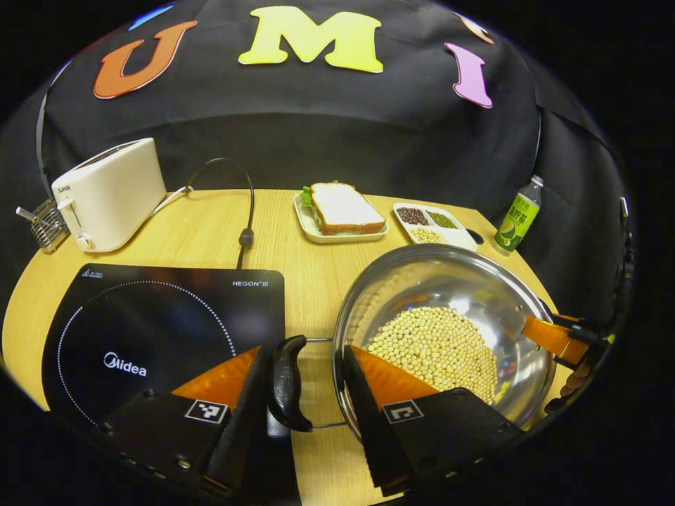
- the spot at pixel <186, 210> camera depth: 34.1 centimeters
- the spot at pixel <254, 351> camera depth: 12.6 centimeters
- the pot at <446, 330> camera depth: 21.1 centimeters
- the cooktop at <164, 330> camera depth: 13.2 centimeters
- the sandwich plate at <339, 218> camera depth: 32.6 centimeters
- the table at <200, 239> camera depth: 28.5 centimeters
